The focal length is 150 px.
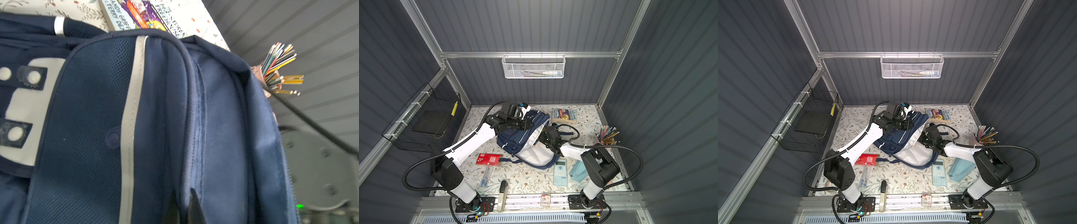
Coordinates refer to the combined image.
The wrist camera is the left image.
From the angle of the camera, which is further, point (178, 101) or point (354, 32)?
point (354, 32)

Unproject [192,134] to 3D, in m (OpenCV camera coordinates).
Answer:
(0.008, 0.012, 0.088)

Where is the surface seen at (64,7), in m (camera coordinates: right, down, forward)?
(-0.243, -0.207, 0.328)

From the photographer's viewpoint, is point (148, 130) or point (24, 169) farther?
point (24, 169)

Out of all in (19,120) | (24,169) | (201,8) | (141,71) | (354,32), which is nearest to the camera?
(141,71)

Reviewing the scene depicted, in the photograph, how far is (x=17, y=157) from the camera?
165mm

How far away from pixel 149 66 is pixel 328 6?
22.04 inches

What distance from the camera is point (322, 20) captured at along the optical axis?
417mm

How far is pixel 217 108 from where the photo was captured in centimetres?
11.6

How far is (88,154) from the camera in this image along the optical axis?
116 mm

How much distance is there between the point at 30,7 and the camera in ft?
0.976

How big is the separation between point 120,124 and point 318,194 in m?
0.167

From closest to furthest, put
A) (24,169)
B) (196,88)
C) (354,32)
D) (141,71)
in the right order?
1. (196,88)
2. (141,71)
3. (24,169)
4. (354,32)

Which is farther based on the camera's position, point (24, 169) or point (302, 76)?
point (302, 76)

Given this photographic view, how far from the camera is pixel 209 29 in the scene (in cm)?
55.1

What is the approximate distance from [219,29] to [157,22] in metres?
0.336

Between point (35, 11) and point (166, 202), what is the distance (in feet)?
1.352

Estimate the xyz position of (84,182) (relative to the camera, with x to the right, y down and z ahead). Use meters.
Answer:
(-0.067, 0.047, 0.110)

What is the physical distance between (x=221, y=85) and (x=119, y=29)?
32.2cm

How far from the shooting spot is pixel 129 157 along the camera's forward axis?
106 millimetres

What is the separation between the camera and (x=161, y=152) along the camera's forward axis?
0.103 metres

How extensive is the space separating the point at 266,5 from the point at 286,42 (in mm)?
134

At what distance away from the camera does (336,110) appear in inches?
18.95
